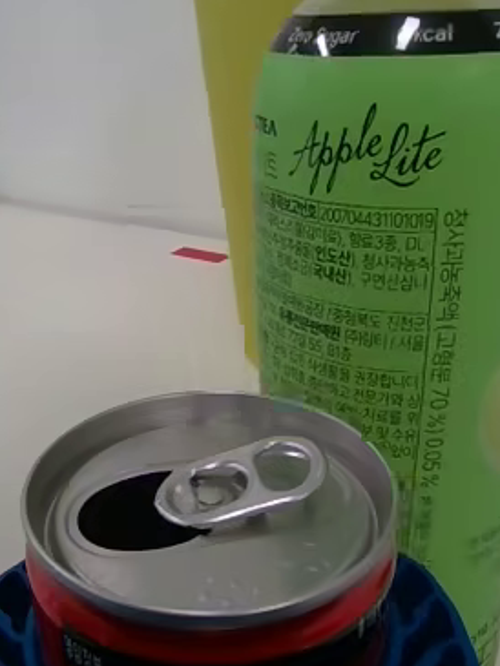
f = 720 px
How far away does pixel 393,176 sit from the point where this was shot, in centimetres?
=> 12.2 centimetres.
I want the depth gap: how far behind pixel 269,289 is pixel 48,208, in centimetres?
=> 51.5 centimetres.
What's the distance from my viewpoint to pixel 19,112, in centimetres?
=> 64.0 centimetres.
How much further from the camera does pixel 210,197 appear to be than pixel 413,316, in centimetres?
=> 43.5 centimetres.
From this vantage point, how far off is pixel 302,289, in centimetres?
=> 14.0 centimetres.
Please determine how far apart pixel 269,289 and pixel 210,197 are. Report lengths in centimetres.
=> 42.8 centimetres.
